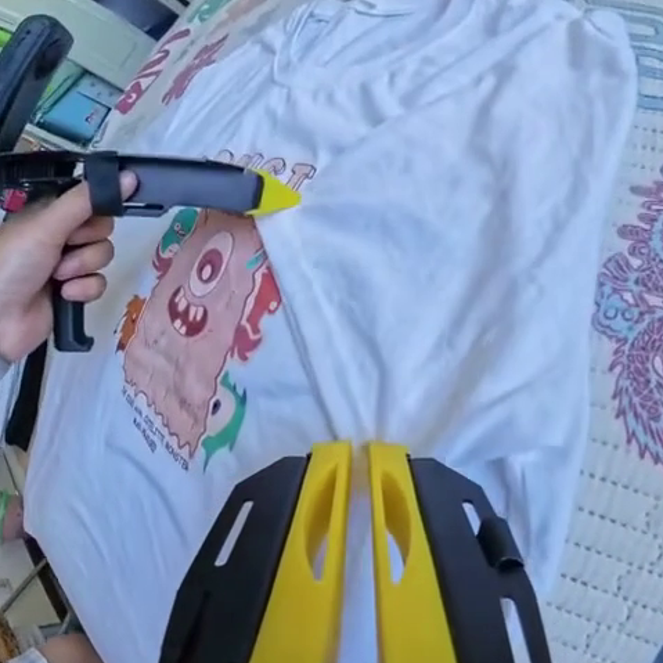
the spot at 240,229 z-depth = 11.3 in
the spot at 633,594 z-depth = 3.8 in
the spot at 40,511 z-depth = 17.3 in
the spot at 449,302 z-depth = 7.2 in
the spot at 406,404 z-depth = 6.9 in
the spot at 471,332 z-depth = 6.7 in
